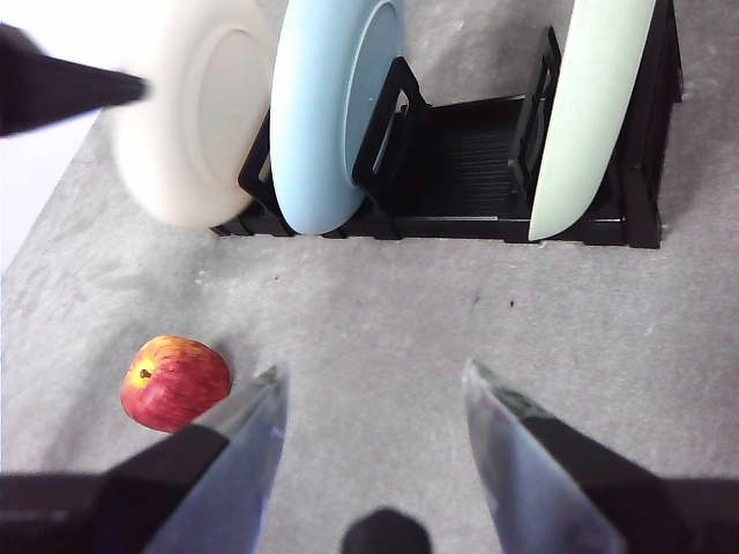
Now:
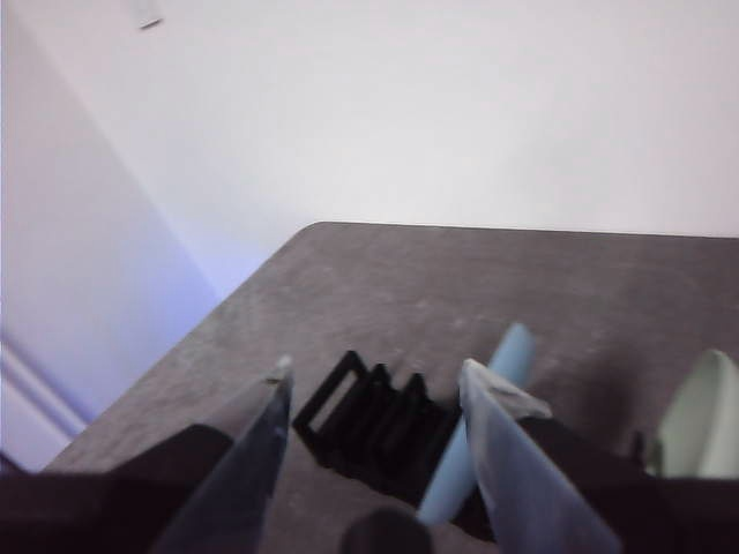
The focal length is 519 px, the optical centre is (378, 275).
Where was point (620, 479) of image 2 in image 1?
on the gripper
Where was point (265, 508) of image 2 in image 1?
on the gripper
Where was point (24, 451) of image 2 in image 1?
out of view
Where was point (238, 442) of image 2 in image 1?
on the gripper
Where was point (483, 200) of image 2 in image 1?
out of view
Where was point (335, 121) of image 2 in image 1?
out of view
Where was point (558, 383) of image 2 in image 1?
[465, 48]
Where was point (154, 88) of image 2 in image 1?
out of view
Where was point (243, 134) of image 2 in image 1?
out of view
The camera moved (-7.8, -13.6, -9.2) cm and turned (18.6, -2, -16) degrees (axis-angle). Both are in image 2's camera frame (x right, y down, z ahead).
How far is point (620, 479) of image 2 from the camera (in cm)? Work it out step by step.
Match in image 1: it moves with the camera, so can't triangulate
Depth by eye ≈ 7.5 cm
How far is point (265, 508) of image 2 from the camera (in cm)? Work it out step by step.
Match in image 1: it moves with the camera, so can't triangulate
Depth by eye ≈ 10.8 cm
